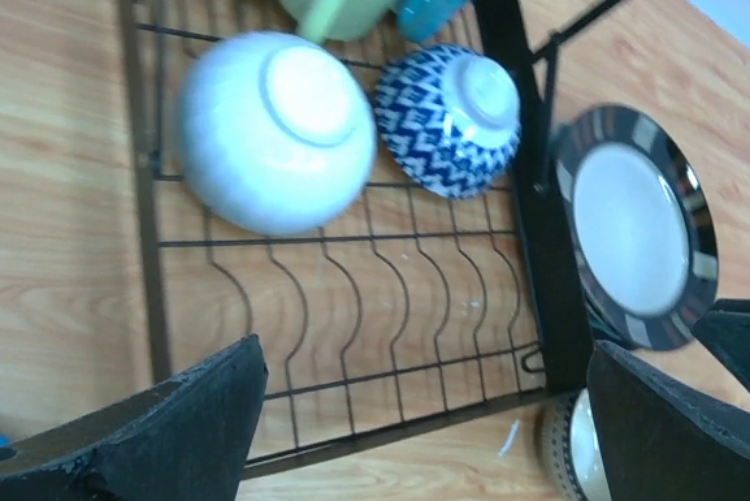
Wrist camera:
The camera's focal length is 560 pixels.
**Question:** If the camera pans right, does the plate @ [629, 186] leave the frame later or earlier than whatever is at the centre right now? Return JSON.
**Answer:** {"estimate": "later"}

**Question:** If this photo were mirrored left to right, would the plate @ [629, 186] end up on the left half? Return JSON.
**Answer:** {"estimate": "yes"}

